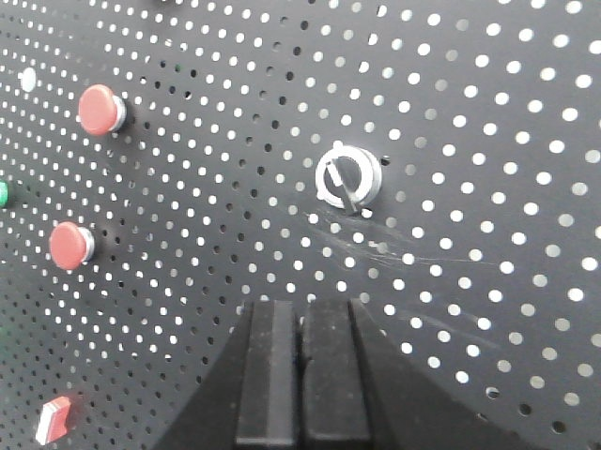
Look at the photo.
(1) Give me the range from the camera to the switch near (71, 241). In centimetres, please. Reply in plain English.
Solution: The range from the camera to the switch near (71, 241) is 38.6 centimetres.
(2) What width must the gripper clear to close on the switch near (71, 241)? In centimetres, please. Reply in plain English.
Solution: The switch near (71, 241) has a width of 4.0 centimetres.
